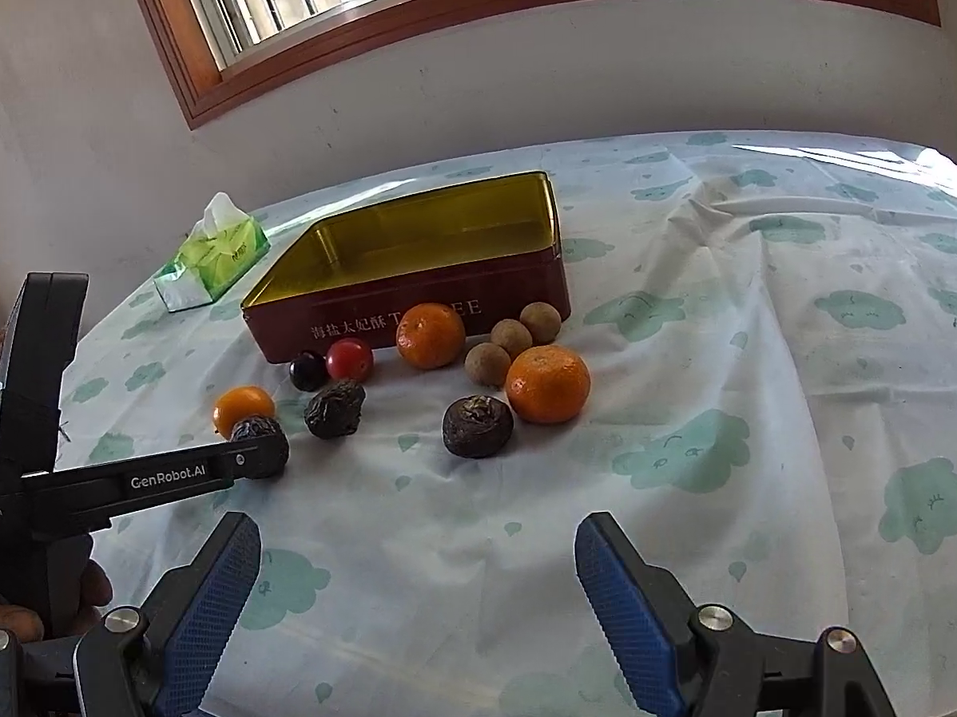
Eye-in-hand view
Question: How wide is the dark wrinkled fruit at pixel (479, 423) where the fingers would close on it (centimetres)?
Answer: About 3.4 cm.

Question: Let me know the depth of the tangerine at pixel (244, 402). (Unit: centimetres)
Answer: About 29.4 cm.

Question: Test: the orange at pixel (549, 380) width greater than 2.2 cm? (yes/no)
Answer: Yes.

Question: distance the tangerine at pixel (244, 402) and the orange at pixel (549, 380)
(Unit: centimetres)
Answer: About 18.4 cm.

